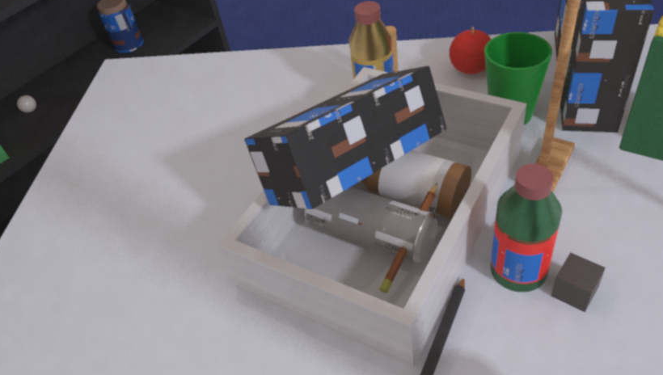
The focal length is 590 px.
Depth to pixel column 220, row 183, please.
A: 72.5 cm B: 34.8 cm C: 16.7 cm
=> A
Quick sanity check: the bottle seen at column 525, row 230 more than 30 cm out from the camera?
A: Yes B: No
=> A
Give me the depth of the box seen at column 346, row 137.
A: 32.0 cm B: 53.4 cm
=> B
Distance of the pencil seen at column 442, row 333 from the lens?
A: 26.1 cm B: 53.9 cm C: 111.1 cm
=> B
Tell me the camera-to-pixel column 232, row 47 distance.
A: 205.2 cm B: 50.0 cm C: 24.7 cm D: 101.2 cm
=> A
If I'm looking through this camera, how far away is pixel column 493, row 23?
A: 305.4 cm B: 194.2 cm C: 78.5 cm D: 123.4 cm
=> B
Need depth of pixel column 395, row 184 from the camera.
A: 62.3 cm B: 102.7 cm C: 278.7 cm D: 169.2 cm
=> A
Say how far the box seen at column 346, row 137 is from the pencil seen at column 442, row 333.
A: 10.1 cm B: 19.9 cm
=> B
